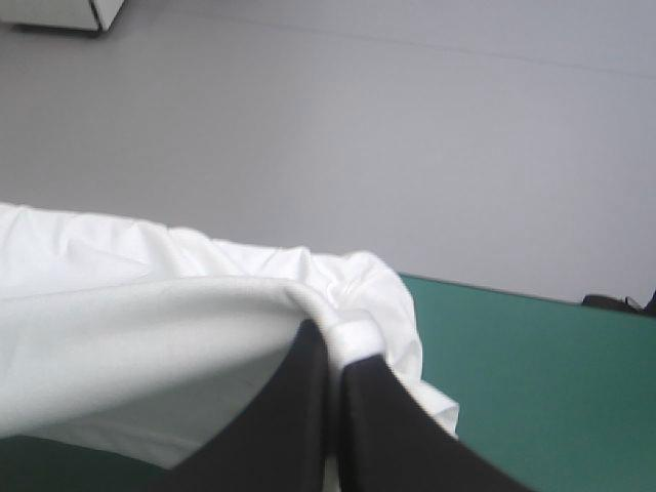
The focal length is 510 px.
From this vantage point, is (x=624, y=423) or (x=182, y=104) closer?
(x=624, y=423)

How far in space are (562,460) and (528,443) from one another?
28 mm

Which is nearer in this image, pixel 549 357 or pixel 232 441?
pixel 232 441

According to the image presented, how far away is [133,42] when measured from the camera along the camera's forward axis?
2009 millimetres

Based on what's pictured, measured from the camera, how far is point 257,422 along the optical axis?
0.250 ft

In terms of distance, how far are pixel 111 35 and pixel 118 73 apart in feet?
0.803

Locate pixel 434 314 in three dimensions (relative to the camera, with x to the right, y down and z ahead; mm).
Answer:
(101, 87, 479)

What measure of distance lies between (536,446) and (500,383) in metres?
0.054

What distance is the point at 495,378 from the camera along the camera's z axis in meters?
0.445

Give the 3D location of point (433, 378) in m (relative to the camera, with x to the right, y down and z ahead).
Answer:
(0.092, 0.136, 0.441)

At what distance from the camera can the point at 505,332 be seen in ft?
1.546

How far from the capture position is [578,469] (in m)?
0.404

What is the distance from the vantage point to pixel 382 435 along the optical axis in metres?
0.073

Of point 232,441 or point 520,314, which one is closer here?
point 232,441

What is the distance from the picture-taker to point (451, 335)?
0.466 metres

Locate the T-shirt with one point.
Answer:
(155, 328)

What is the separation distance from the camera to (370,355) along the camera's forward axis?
0.099m

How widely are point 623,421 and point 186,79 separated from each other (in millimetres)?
1782
